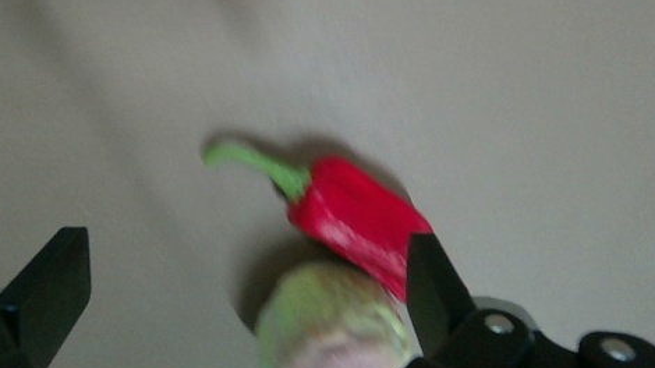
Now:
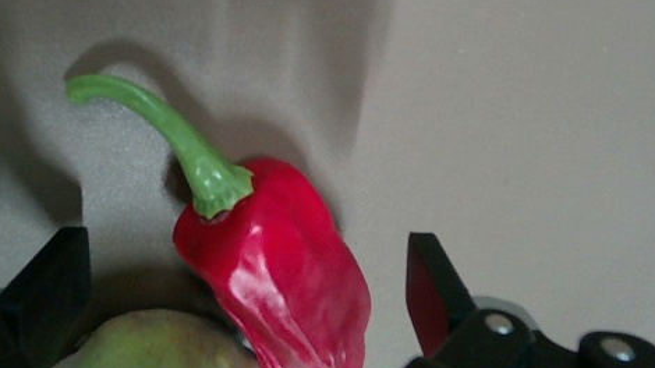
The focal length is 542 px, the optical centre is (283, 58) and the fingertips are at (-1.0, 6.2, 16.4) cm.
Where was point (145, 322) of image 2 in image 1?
[301, 275]
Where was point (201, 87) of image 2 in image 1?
[270, 134]
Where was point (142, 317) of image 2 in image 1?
[299, 273]
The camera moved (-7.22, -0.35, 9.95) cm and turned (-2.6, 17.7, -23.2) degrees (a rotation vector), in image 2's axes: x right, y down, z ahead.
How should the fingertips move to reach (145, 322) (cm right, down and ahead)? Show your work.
Match in image 1: (301, 275)
Lens distortion: small
With the camera's turn undone = (301, 275) rotated by (2.6, -17.7, 23.2) degrees = (47, 215)
Shift in y = 215 − 322 = -107 px
Pixels from centre = 215 − 58 = 157 px
Depth = (focal length × move down − pixels from centre × move ahead) ÷ shift = (542 × (-0.35) − 157 × 9.95) ÷ (-107) = (-189.7 − 1562.15) ÷ (-107) = -1751.85 ÷ (-107) = 16.4 cm
Right of the camera = (x − centre x) × depth ÷ focal length = (145 − 283) × 16.4 ÷ 542 = -4.2 cm
Down from the camera = (y − centre y) × depth ÷ focal length = (322 − 58) × 16.4 ÷ 542 = 8.0 cm
From the fingertips = (right, down, depth) − fingertips = (-4.2, 8.0, 16.4) − (-1.0, 6.2, 16.4) = (-3.2, 1.8, 0.0) cm
Between the fingers? maybe
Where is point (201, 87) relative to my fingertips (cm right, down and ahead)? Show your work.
Match in image 1: (270, 134)
Lens distortion: small
With the camera's turn undone = (270, 134) rotated by (2.6, -17.7, 23.2) degrees = (74, 67)
Shift in x = 74 − 201 = -127 px
Pixels from centre = 74 − 283 = -209 px
Depth = (focal length × move right − pixels from centre × move ahead) ÷ shift = (542 × (-7.22) − (-209) × 9.95) ÷ (-127) = (-3913.24 − (-2079.55)) ÷ (-127) = -1833.69 ÷ (-127) = 14.4 cm
Right of the camera = (x − centre x) × depth ÷ focal length = (201 − 283) × 14.4 ÷ 542 = -2.2 cm
Down from the camera = (y − centre y) × depth ÷ focal length = (87 − 58) × 14.4 ÷ 542 = 0.8 cm
From the fingertips = (right, down, depth) − fingertips = (-2.2, 0.8, 14.4) − (-1.0, 6.2, 16.4) = (-1.2, -5.4, -2.0) cm
Between the fingers? no
